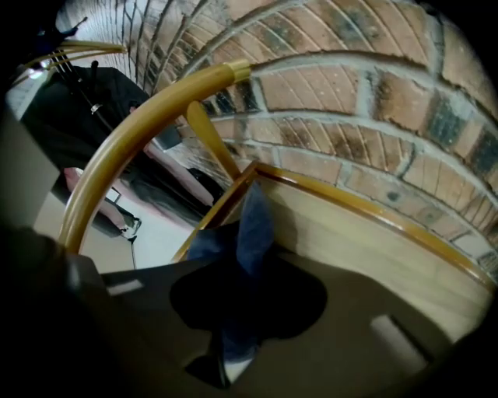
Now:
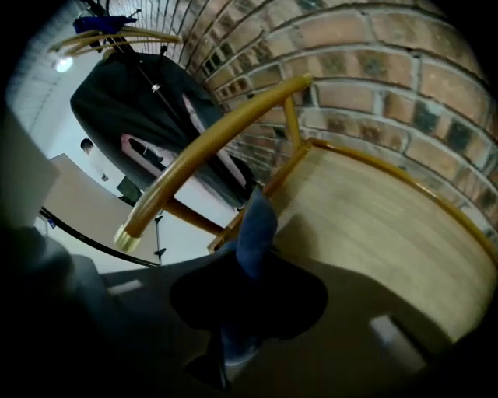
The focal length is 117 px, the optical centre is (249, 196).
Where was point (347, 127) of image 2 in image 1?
[312, 140]
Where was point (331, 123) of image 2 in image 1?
[287, 134]
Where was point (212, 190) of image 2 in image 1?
[172, 215]
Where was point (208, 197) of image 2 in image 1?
[169, 222]
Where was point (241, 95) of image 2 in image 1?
hidden
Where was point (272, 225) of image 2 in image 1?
on the gripper
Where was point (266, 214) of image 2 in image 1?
on the gripper
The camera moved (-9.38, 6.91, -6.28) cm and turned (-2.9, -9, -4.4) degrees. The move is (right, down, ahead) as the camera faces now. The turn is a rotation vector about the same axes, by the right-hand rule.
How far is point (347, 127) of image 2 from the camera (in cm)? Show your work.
Match in image 1: (312, 140)
Lens distortion: too large to triangulate
Depth ≈ 18.5 cm
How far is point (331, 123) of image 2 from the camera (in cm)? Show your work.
Match in image 1: (287, 134)
Lens distortion: too large to triangulate
Depth ≈ 20.6 cm
